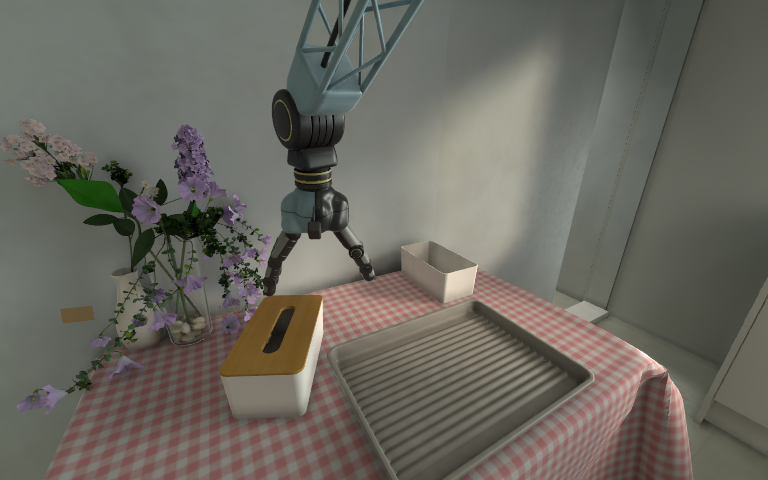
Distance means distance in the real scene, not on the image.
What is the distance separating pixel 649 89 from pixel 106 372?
256.3 cm

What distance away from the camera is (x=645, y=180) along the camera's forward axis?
1734 mm

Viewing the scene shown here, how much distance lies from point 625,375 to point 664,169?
1724 millimetres

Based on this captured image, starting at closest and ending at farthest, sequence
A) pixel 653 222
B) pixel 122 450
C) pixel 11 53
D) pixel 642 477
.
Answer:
pixel 122 450
pixel 11 53
pixel 642 477
pixel 653 222

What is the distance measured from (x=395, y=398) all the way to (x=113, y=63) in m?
0.783

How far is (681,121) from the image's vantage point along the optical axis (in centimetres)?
157.7

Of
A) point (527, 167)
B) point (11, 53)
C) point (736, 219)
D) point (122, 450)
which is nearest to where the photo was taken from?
point (122, 450)

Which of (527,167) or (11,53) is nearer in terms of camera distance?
(11,53)

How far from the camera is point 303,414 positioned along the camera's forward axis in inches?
18.76

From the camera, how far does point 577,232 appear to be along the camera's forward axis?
214.0 centimetres

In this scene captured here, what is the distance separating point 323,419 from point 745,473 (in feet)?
5.520

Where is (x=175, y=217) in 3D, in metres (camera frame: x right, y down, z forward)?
(-0.410, -0.044, 0.573)

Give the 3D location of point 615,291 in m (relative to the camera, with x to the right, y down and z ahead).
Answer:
(1.577, 0.351, 1.985)

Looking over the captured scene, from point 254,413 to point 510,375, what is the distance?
45.6 centimetres

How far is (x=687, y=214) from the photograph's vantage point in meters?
1.615

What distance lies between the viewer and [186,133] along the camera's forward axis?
0.491 meters

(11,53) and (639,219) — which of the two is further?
(639,219)

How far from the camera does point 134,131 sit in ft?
1.867

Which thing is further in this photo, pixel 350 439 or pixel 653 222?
pixel 653 222

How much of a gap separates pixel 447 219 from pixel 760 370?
1308 mm

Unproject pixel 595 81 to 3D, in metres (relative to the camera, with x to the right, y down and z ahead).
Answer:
(0.882, -0.661, 1.215)

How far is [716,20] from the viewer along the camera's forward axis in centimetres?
141.6

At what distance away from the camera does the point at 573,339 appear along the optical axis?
0.660 m
